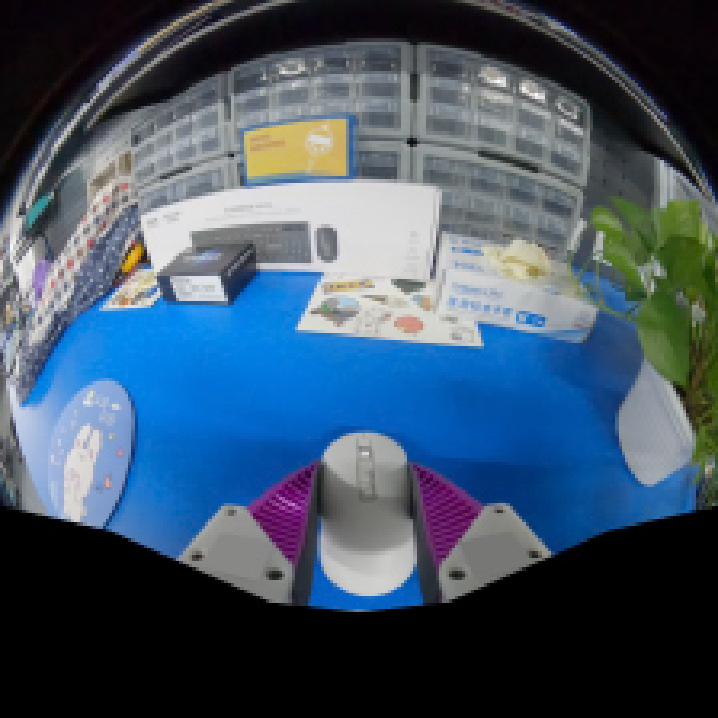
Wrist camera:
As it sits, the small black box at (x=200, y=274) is 0.05 meters tall.
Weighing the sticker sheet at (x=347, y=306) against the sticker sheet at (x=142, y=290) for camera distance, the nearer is the sticker sheet at (x=347, y=306).
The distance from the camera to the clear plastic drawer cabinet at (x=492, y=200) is 0.33 meters.
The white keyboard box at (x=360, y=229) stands 0.13 meters high.
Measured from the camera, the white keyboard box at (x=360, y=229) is 0.34 meters away.
